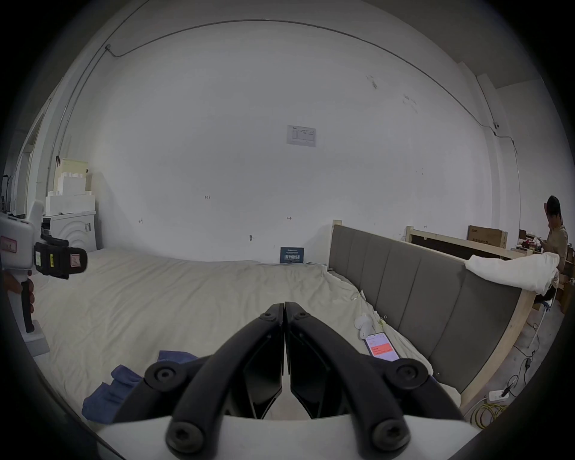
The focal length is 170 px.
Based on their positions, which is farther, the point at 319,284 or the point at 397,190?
the point at 397,190

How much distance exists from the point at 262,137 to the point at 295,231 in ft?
2.425

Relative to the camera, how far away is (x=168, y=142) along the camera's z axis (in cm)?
101.9

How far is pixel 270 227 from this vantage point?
1214 mm

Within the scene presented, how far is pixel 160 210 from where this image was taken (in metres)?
1.083

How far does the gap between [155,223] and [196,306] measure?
942 millimetres

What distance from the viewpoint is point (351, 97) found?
1147mm

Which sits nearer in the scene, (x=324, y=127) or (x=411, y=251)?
(x=411, y=251)

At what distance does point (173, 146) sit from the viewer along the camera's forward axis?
40.59 inches

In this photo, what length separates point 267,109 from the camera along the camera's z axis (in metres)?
1.091

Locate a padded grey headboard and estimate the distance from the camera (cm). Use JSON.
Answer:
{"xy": [414, 299], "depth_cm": 38.7}

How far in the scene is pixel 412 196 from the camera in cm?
133.7

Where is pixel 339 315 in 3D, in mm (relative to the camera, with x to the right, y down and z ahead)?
(193, 319, 572)

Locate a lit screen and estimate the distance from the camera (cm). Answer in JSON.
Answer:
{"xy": [381, 346], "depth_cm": 38.3}

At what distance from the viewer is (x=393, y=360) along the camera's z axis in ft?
1.059

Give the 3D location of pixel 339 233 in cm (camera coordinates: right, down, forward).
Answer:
(32.5, 1.9, 104.1)

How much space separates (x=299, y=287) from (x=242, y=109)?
129.9cm

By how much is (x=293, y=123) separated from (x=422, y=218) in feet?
4.969

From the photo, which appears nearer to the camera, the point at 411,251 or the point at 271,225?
the point at 411,251
